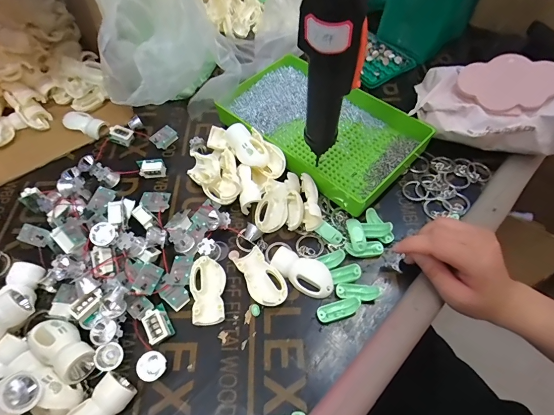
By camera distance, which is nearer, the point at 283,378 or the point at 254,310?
the point at 283,378

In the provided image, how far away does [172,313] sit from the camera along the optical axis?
13.03 inches

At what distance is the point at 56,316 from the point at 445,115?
46.2 cm

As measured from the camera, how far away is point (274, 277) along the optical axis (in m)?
0.339

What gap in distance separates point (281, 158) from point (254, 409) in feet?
0.833

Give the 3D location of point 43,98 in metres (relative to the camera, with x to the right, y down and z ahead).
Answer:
(-0.333, -0.155, 0.479)

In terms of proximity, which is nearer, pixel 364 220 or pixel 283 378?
pixel 283 378

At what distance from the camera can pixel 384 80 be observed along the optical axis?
50.3 centimetres

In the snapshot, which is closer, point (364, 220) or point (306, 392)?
point (306, 392)

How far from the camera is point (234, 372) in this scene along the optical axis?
0.301 metres

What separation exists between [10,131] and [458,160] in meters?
0.587

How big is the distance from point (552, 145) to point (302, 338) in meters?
0.342

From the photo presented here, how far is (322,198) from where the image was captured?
0.390 metres

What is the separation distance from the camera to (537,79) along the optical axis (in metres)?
0.409

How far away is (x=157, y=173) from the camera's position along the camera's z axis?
421 mm

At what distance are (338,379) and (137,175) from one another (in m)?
0.327

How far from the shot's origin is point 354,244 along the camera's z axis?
1.161 ft

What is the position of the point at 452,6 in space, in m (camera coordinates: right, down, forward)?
(0.250, -0.287, 0.479)

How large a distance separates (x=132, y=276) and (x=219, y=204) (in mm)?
119

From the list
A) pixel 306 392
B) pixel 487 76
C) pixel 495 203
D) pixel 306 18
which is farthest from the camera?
pixel 487 76

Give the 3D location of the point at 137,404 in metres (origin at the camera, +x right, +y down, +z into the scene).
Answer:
(-0.119, 0.169, 0.289)

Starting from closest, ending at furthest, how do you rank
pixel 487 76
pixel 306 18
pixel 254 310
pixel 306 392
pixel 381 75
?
pixel 306 18 → pixel 306 392 → pixel 254 310 → pixel 487 76 → pixel 381 75

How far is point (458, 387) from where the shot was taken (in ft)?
1.516
